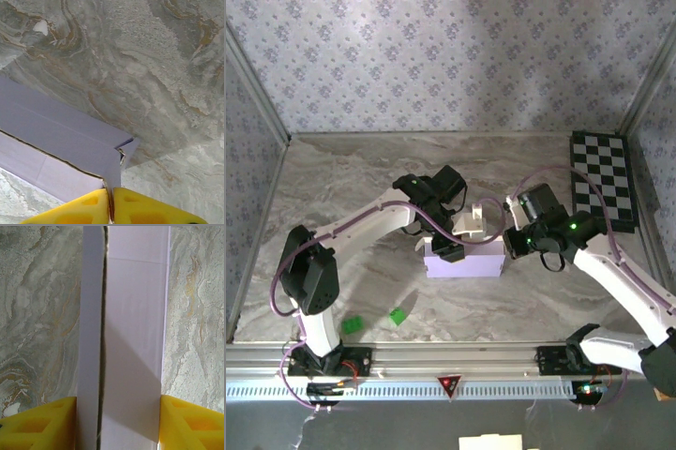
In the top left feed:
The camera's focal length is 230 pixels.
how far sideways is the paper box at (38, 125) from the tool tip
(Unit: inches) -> Left 1.5 in.
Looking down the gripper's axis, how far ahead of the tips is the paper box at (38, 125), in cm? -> Approx. 3.8 cm.
